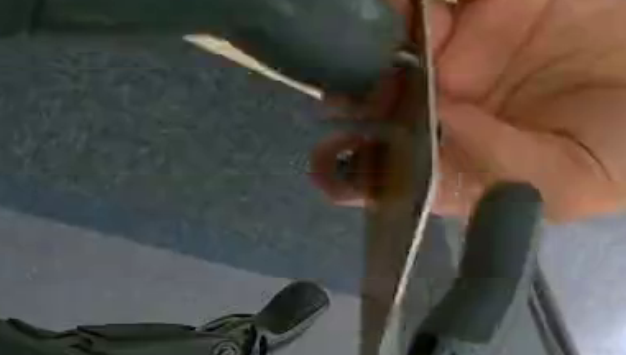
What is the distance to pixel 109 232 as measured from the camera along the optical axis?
178.7 cm

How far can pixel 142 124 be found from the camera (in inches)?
60.93

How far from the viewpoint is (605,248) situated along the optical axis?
2259 mm

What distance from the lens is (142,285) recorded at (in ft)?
6.453

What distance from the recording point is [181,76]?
4.822ft

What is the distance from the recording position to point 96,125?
1.536 metres

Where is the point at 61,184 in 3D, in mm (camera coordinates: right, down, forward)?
(-549, 20, 1644)

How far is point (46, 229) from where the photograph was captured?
1.746 meters

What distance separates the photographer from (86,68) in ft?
4.678

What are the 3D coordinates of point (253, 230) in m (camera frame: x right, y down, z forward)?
(-0.148, 0.141, 1.877)

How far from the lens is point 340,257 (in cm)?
202.5
